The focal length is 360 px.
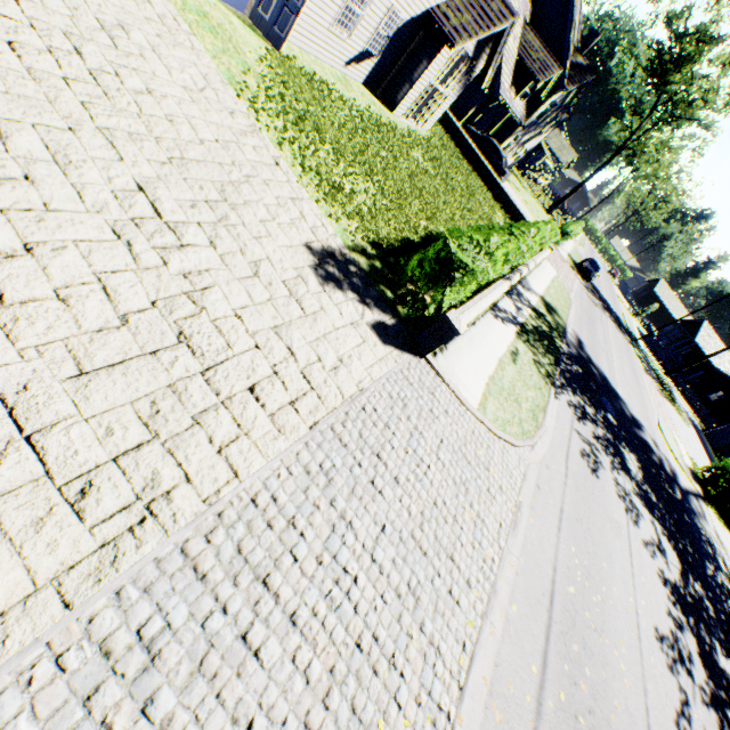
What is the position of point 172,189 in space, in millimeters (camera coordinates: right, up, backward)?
(-2573, 2344, -4887)

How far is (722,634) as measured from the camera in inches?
426

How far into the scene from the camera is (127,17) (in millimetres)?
6160

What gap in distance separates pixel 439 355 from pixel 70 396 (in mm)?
5985

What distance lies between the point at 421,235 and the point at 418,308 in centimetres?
409

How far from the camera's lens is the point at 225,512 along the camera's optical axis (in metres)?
3.32

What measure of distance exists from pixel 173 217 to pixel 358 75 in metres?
13.7

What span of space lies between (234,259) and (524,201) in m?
37.7

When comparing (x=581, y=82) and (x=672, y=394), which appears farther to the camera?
(x=672, y=394)

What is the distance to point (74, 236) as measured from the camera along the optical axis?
3664 mm

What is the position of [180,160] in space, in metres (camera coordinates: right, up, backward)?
(-2.67, 2.96, -5.29)

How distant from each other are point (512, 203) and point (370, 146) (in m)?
15.0

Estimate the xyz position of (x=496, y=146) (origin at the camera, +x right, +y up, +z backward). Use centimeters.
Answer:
(924, 1532, -2559)

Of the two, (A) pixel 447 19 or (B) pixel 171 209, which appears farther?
(A) pixel 447 19

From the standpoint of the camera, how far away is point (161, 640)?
2.60m

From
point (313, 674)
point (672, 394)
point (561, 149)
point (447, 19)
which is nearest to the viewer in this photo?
point (313, 674)

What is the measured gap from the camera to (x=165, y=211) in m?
4.62

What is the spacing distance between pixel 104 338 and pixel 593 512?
10.5 metres

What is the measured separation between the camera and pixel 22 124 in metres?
3.89

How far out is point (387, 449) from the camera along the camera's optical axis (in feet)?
16.8

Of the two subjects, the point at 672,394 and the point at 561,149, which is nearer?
the point at 672,394

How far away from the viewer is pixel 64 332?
3.18 meters

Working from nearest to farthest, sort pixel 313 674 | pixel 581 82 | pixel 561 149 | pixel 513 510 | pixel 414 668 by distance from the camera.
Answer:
1. pixel 313 674
2. pixel 414 668
3. pixel 513 510
4. pixel 581 82
5. pixel 561 149
